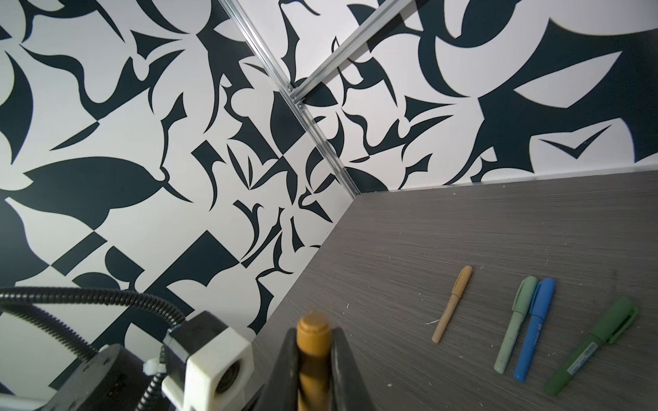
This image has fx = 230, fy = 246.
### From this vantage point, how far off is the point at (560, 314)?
It's about 29.5 centimeters away.

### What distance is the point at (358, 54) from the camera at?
Its depth is about 55.7 centimeters.

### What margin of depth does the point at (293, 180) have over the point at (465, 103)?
Close to 32.1 centimeters.

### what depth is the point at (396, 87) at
I'd estimate 55.4 centimeters.

